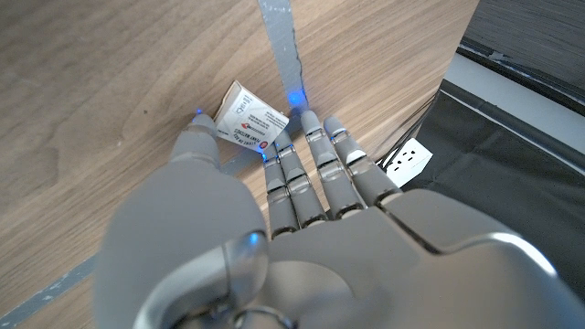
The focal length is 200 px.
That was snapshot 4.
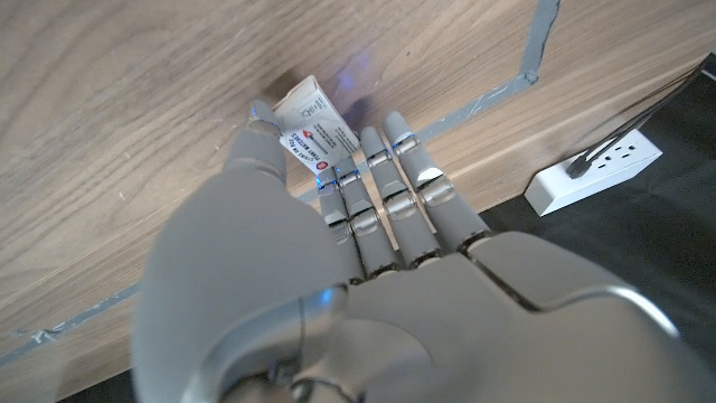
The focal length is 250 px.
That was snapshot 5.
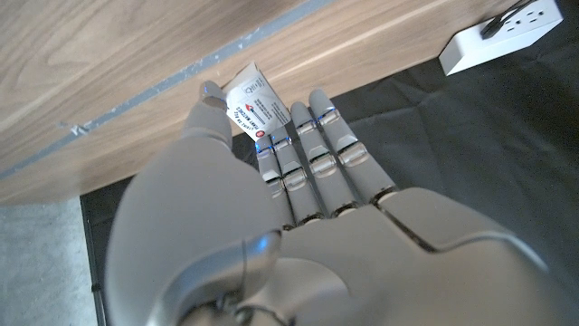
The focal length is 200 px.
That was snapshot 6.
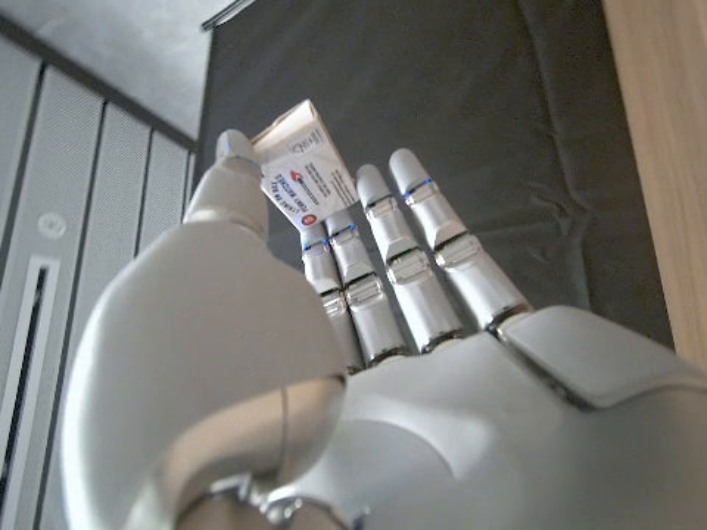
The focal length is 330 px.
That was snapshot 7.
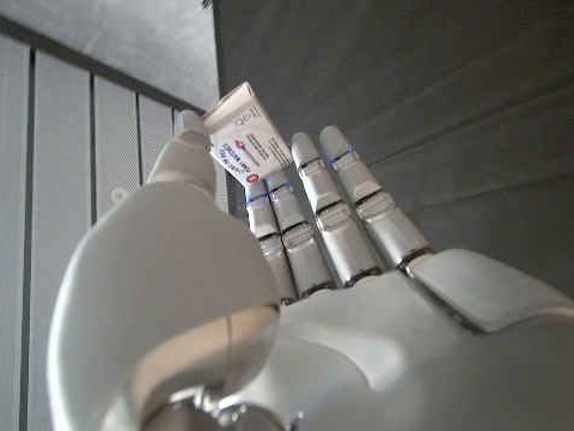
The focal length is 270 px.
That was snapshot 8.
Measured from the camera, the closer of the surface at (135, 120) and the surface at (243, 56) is the surface at (243, 56).
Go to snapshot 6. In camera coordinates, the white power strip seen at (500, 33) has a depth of 34.2 cm.
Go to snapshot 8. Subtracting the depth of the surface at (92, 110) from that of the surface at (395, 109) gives -52.6 cm.
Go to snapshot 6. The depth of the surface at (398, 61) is 41.9 cm.
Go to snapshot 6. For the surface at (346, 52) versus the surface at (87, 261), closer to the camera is the surface at (346, 52).
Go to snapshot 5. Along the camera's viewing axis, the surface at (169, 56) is 12.9 cm out.
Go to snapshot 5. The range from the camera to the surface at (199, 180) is 20.2 cm.
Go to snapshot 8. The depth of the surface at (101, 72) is 109.9 cm.
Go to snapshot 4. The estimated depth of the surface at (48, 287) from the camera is 13.3 cm.
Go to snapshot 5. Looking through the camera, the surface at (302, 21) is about 13.3 cm away.
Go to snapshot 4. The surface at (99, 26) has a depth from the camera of 7.1 cm.
